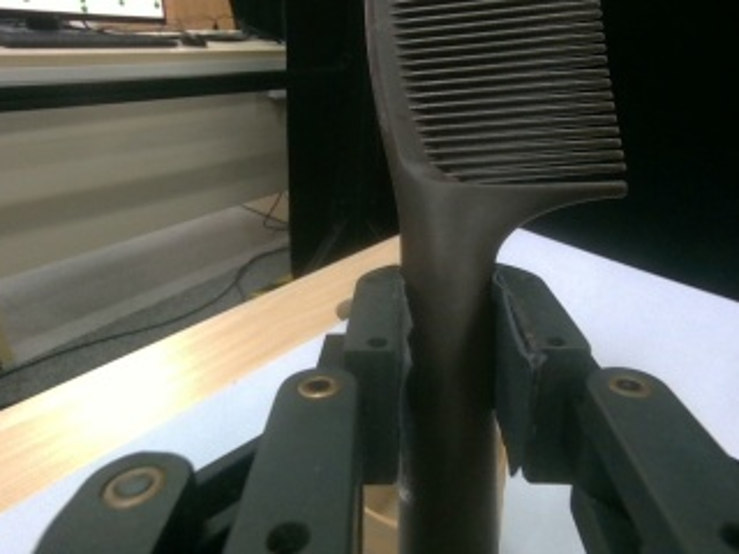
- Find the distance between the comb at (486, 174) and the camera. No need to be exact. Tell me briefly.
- The comb at (486, 174) has a depth from the camera of 9cm.
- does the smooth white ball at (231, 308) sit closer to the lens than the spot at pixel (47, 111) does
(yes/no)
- The camera can't see the smooth white ball from here.
